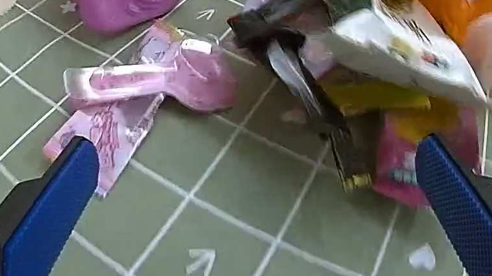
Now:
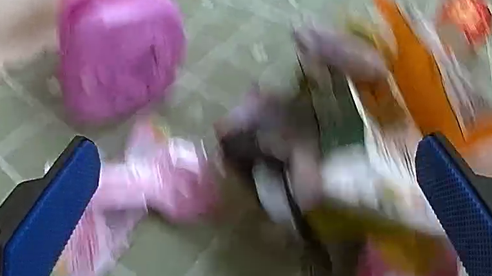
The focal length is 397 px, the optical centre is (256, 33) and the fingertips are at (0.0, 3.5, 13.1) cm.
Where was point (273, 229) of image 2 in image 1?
[292, 107]
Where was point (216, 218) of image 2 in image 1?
[234, 105]
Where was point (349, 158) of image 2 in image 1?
[358, 15]
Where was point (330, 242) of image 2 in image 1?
[349, 115]
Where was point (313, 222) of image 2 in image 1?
[329, 92]
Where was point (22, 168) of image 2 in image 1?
[42, 84]
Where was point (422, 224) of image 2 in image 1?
[438, 77]
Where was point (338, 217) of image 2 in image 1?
[354, 87]
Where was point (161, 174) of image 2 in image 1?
[178, 70]
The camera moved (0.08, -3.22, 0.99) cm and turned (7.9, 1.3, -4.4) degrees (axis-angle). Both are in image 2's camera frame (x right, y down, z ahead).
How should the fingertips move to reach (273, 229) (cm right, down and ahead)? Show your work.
Match in image 1: (292, 107)
Lens distortion: too large to triangulate
Depth ≈ 20.5 cm
Right of the camera ≈ 1.0 cm
Down from the camera ≈ 11.1 cm
Offset = (right, down, depth) − fingertips = (1.0, 11.1, 20.5) − (0.0, 3.5, 13.1) = (1.0, 7.6, 7.4) cm
If I closed now, would that point be between the fingertips? no
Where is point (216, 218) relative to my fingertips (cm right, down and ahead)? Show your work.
Match in image 1: (234, 105)
Lens distortion: too large to triangulate
Depth ≈ 20.5 cm
Right of the camera ≈ -2.2 cm
Down from the camera ≈ 10.4 cm
Offset = (right, down, depth) − fingertips = (-2.2, 10.4, 20.5) − (0.0, 3.5, 13.1) = (-2.2, 6.9, 7.4) cm
If I closed now, would that point be between the fingertips? no
